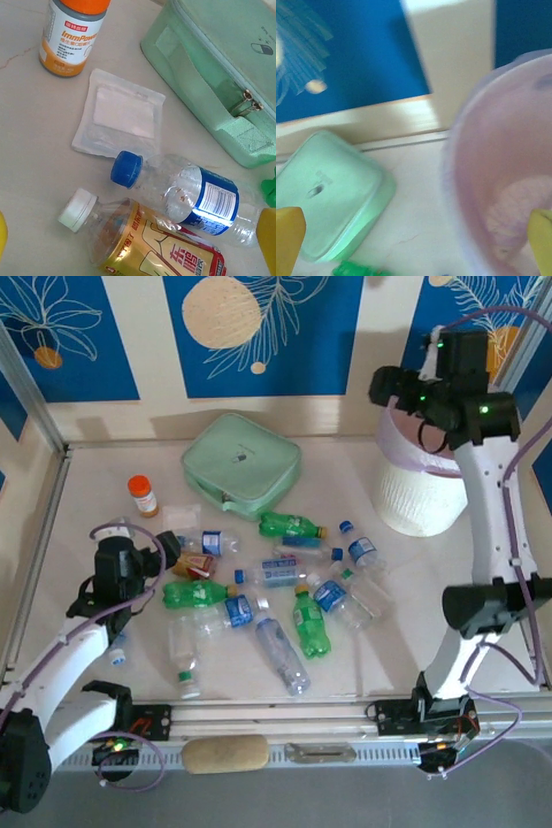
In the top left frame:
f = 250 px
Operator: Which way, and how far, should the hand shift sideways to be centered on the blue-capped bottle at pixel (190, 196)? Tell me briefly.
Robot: 5.2 centimetres right to line up with the blue-capped bottle at pixel (190, 196).
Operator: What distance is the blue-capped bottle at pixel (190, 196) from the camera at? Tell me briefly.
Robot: 21.2 centimetres or so.
